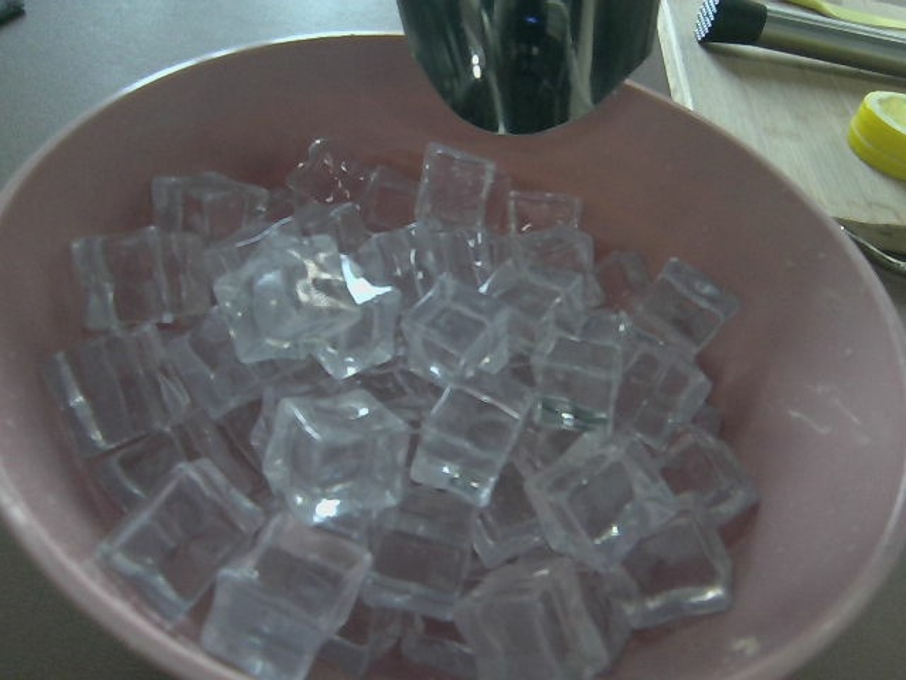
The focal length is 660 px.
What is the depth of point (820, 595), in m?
0.13
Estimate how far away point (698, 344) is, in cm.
21.1
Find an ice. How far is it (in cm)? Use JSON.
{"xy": [167, 548], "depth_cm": 14.0}
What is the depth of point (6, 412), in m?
0.13
